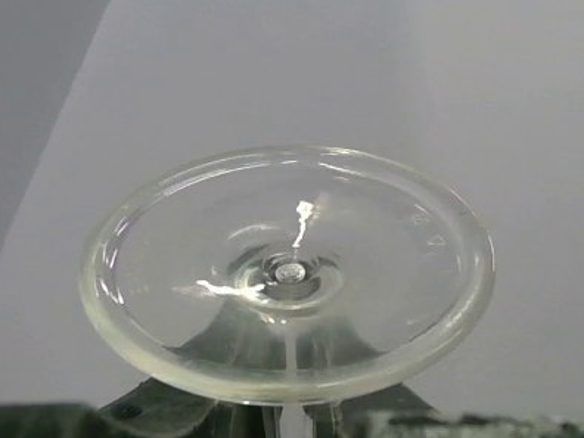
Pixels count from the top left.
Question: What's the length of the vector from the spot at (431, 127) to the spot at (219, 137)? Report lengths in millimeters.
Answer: Around 254 millimeters, point to point.

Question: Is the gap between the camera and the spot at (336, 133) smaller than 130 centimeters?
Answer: Yes.

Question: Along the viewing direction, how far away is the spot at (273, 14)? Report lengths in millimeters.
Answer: Looks like 692 millimeters.

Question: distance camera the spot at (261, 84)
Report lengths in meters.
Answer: Estimated at 0.699 meters.

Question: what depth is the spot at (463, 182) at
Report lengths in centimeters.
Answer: 66.6 centimeters or so.

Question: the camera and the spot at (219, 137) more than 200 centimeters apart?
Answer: No.

